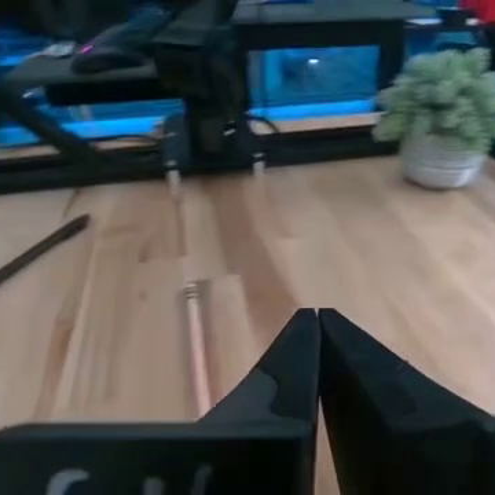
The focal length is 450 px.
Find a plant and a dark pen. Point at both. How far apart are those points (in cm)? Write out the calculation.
Plant: at (446, 101), depth ≈ 43.9 cm
Dark pen: at (76, 226), depth ≈ 45.1 cm
Difference in the image plane ≈ 39.1 cm
Depth difference = 45.1 - 43.9 = 1.2 cm
Straight-line distance = sqrt(difference in the image plane^2 + depth difference^2) = sqrt(39.1^2 + 1.2^2) = 39.1 cm
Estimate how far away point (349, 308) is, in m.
0.344
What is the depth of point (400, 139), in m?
0.506
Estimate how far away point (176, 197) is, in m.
0.509
